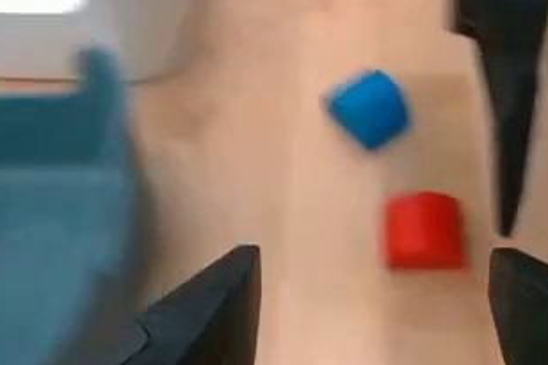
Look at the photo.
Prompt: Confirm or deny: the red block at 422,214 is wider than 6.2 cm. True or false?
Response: false

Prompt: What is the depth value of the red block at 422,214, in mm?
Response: 255

